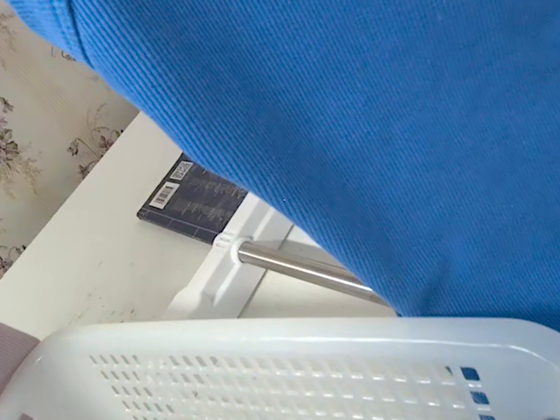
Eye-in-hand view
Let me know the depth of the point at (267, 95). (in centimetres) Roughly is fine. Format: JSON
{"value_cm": 17}
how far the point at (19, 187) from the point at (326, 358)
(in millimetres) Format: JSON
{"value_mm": 670}
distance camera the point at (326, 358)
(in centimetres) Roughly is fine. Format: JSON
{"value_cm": 26}
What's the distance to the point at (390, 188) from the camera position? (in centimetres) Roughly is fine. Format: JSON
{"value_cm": 20}
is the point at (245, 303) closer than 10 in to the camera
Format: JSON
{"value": false}
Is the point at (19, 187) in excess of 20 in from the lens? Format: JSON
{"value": true}
